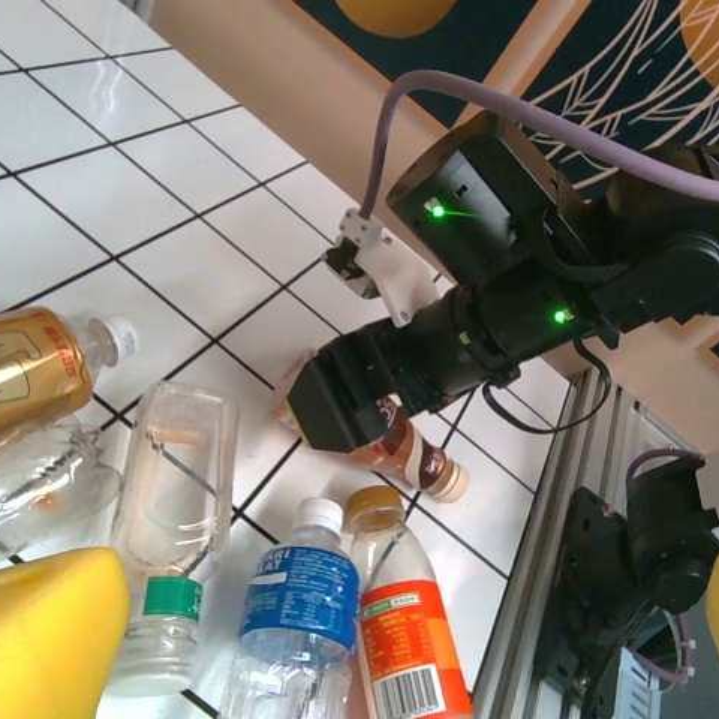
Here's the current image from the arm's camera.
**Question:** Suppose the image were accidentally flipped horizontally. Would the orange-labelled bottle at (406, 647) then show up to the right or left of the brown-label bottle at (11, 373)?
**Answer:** left

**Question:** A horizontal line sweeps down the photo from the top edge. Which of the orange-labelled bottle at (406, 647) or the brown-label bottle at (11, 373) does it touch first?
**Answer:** the brown-label bottle

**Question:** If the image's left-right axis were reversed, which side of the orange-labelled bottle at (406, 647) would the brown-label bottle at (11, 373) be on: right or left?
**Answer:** right

